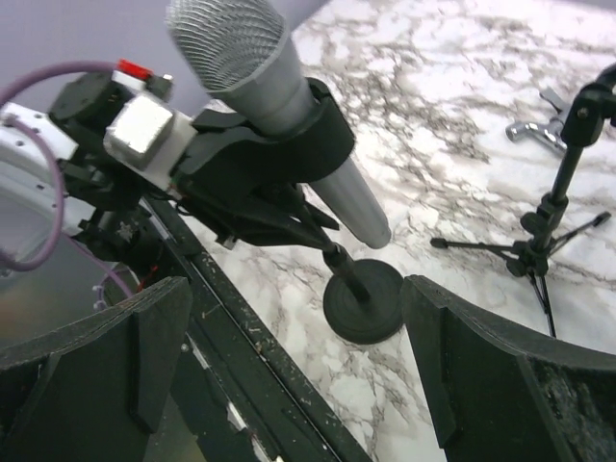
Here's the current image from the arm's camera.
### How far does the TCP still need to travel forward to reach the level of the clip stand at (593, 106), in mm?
Around 112 mm to go.

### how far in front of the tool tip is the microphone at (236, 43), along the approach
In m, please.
Approximately 0.076 m.

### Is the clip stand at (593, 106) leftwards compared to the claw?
no

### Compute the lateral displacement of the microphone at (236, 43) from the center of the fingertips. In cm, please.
Just about 2.4 cm to the left.

